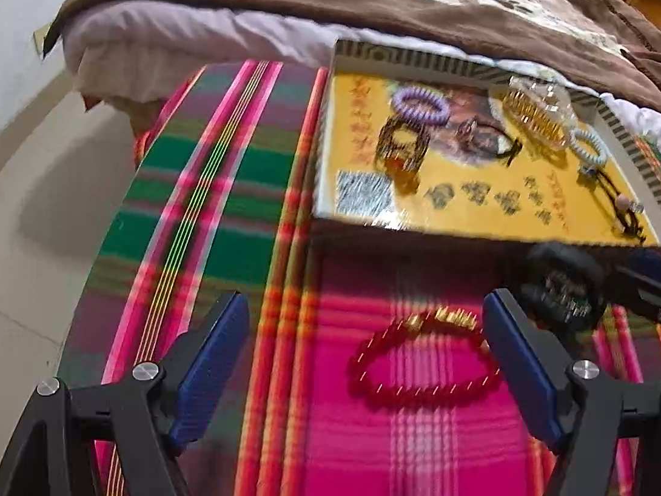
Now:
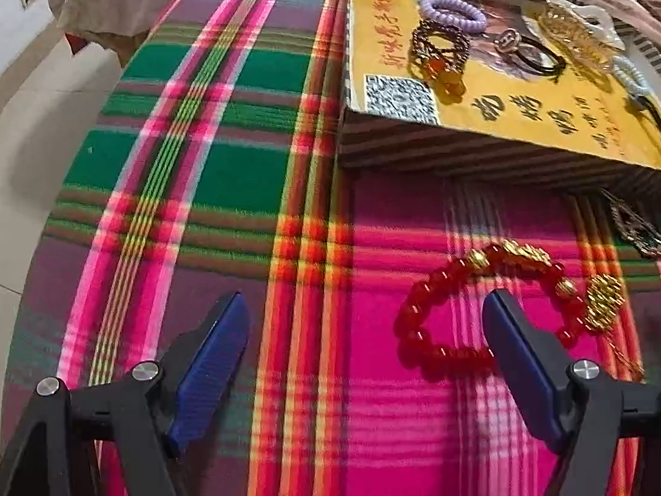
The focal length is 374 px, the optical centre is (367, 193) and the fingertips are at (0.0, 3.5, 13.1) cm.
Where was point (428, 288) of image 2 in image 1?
[373, 343]
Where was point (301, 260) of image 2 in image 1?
[280, 320]
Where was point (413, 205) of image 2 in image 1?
[367, 280]
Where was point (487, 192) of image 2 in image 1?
[430, 269]
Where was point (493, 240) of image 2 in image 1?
[430, 307]
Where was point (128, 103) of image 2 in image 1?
[149, 190]
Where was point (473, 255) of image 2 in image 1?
[408, 320]
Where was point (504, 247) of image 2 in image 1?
[436, 314]
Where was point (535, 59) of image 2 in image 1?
[491, 144]
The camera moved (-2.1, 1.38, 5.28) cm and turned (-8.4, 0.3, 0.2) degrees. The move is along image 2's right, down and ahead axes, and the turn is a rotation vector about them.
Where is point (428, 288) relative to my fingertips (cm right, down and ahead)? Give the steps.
Match in image 1: (373, 343)
Lens distortion: small
With the camera's turn undone = (373, 343) rotated by (8.4, -0.3, -0.2) degrees = (371, 282)
Parallax in x = 371 - 428 = -57 px
Pixels from centre = 371 - 367 = 4 px
Depth = (focal length × move right - pixels from centre × move ahead) / parallax = (374 × (-2.1) - 4 × 5.28) / (-57) = (-785.4 - 21.12) / (-57) = -806.52 / (-57) = 14.1 cm
Right of the camera ≈ 2.4 cm
Down from the camera ≈ 3.7 cm
Offset = (right, down, depth) - fingertips = (2.4, 3.7, 14.1) - (0.0, 3.5, 13.1) = (2.4, 0.2, 1.0) cm
Is that point where the fingertips would close? maybe
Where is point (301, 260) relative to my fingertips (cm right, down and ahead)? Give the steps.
Match in image 1: (280, 320)
Lens distortion: too large to triangulate
Depth ≈ 13.8 cm
Right of the camera = (x - centre x) × depth / focal length = (301 - 367) × 13.8 / 374 = -2.4 cm
Down from the camera = (y - centre y) × depth / focal length = (260 - 193) × 13.8 / 374 = 2.5 cm
Offset = (right, down, depth) - fingertips = (-2.4, 2.5, 13.8) - (0.0, 3.5, 13.1) = (-2.4, -1.0, 0.7) cm
Is that point where the fingertips would close? maybe
